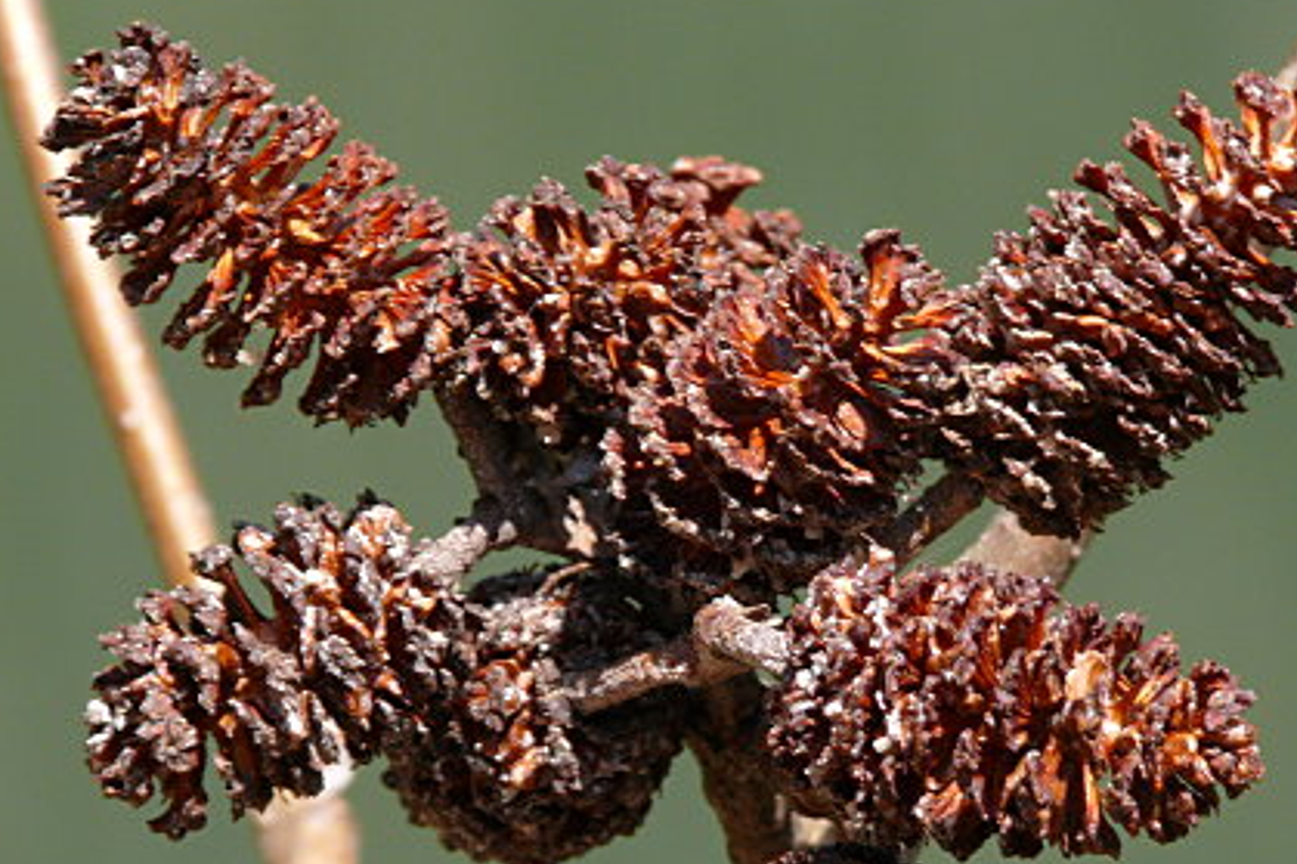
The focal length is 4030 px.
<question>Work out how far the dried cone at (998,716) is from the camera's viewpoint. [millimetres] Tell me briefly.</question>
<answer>122 mm or so.</answer>
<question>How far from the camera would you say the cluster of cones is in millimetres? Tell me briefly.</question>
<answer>Maybe 132 mm.</answer>
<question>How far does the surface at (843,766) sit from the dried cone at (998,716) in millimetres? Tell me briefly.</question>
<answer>5 mm or so.</answer>
